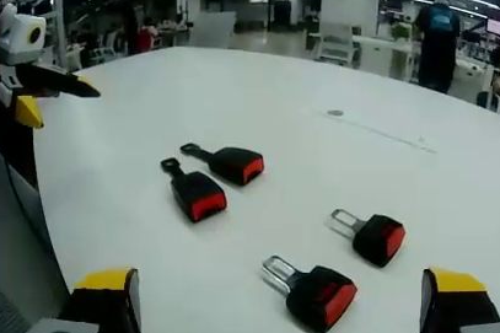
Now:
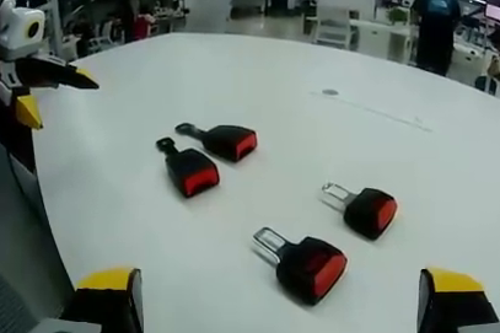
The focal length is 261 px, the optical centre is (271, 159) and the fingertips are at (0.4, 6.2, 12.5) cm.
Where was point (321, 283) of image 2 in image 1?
[331, 312]
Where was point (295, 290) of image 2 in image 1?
[305, 319]
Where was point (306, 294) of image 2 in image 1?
[316, 323]
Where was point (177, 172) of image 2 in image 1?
[183, 196]
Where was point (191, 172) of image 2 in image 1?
[197, 196]
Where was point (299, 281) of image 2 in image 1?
[310, 311]
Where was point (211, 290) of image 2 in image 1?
[220, 317]
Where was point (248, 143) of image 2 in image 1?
[255, 166]
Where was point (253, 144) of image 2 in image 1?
[260, 168]
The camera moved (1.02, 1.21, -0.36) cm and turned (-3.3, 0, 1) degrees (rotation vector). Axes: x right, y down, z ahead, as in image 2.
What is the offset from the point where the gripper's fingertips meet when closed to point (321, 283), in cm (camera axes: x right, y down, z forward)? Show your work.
In image 1: (331, 312)
Lens distortion: too large to triangulate
Depth by eye ≈ 18.6 cm
Right of the camera ≈ 3.9 cm
Down from the camera ≈ 9.8 cm
From the fingertips = (right, down, depth) - fingertips = (3.9, 9.8, 18.6) - (0.4, 6.2, 12.5) = (3.5, 3.6, 6.1) cm
Between the fingers? no
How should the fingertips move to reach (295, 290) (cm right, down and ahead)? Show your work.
In image 1: (305, 319)
Lens distortion: too large to triangulate
Depth by eye ≈ 19.9 cm
Right of the camera ≈ 2.0 cm
Down from the camera ≈ 11.1 cm
From the fingertips = (right, down, depth) - fingertips = (2.0, 11.1, 19.9) - (0.4, 6.2, 12.5) = (1.6, 4.9, 7.4) cm
Between the fingers? no
